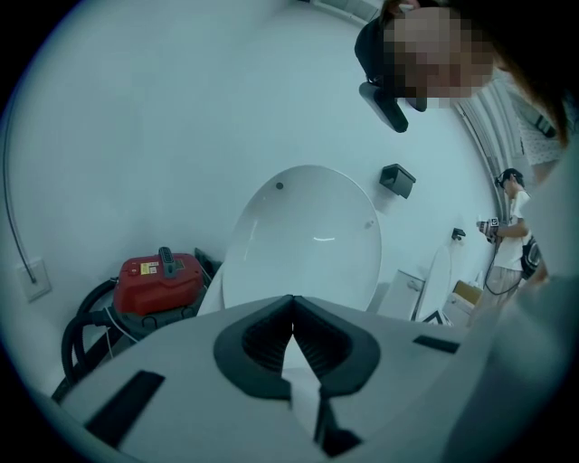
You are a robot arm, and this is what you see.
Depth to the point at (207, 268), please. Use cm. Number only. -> 51.2
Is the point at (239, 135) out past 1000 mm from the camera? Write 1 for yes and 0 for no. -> 0
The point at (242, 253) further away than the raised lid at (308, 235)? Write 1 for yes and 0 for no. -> 0
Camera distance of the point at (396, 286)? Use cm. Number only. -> 60.9
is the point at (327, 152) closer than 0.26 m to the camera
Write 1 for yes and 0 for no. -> 0
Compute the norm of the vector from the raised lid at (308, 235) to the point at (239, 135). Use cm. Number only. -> 56.5
